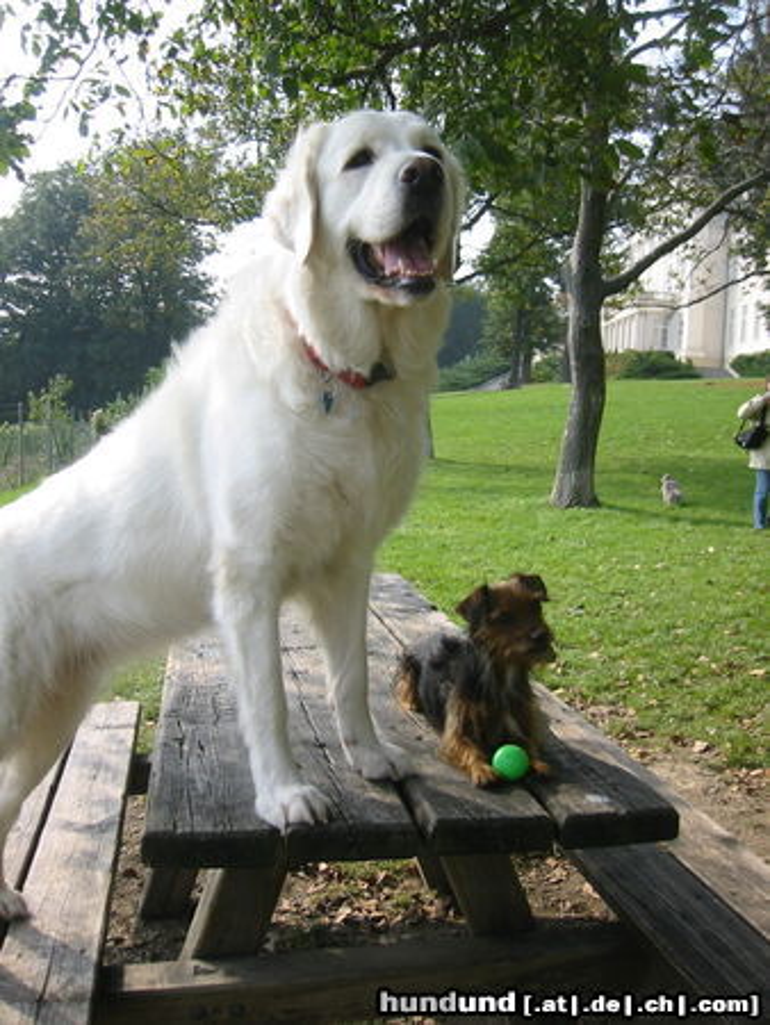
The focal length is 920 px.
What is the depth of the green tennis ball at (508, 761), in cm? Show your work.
Endpoints: (491, 764), (530, 764)
Actual size ≈ 10.6 cm
Size in the image = 530 − 491 = 39 px
Depth = focal length × actual size / size in the image = 920 × 10.6 / 39 = 250.1 cm
